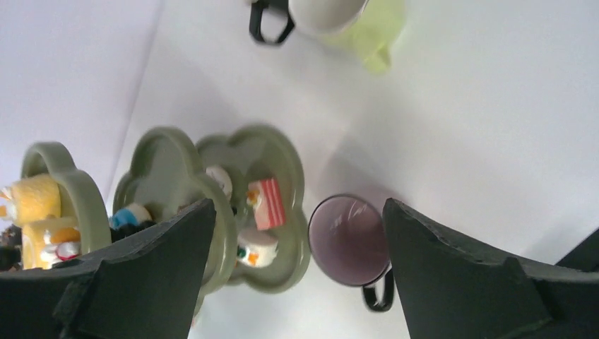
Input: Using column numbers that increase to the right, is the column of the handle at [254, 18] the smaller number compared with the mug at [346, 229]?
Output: yes
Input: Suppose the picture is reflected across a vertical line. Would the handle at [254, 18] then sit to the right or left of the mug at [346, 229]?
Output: right
